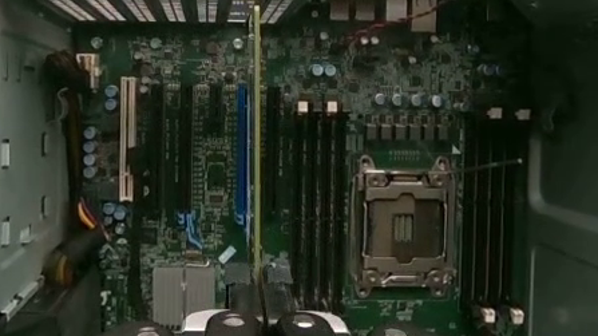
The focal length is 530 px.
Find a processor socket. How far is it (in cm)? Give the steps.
Location: (403, 210)
Endpoints: (402, 170), (402, 287)
Size in the image = 287 - 170 = 117 px
True size ≈ 8.4 cm
Depth = focal length × true size / size in the image = 530 × 8.4 / 117 = 38.1 cm
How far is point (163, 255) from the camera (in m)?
0.377
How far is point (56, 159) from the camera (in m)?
0.344
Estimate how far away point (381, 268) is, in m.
0.375
